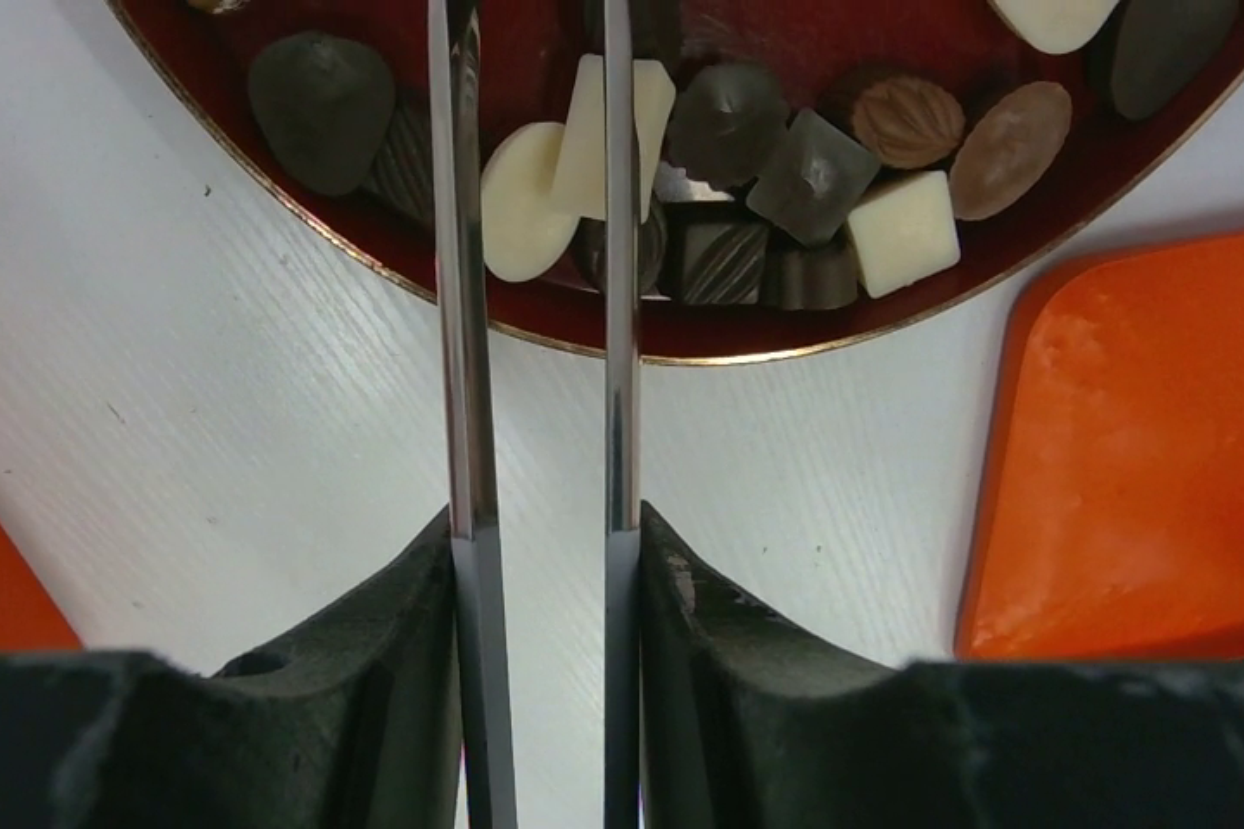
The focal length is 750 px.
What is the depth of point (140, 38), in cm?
15.2
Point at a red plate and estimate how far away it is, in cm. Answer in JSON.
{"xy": [819, 35], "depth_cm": 18.7}
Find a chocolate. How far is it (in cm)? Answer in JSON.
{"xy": [320, 85], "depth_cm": 16.4}
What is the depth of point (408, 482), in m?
0.24
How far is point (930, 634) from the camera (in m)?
0.30
